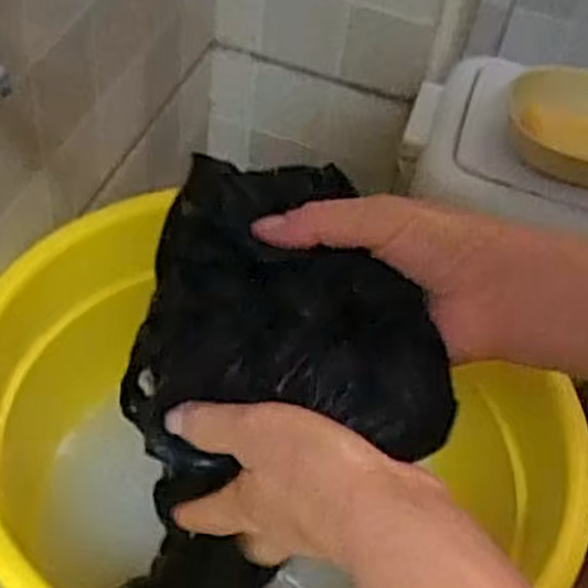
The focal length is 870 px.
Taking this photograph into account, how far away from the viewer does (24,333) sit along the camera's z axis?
1.747 feet

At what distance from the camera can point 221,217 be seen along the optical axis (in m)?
0.378

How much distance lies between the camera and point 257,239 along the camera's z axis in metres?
0.377

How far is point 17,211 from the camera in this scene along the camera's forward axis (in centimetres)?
54.2

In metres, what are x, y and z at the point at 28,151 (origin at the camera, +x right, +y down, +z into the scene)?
(-0.165, -0.087, 0.538)

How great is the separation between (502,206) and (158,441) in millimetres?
356

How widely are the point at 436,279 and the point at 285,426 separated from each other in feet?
0.306

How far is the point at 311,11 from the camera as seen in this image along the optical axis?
0.759 metres

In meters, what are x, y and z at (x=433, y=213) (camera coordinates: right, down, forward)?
(0.058, -0.033, 0.374)

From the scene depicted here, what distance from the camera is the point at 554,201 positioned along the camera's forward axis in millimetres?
641

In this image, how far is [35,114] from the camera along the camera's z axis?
0.529m

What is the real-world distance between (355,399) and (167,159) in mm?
536

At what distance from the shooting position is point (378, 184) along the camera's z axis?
2.781ft

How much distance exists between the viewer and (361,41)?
0.769m

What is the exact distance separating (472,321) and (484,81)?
1.309ft

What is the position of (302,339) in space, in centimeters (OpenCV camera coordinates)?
(0.3, 2.0, 36.5)
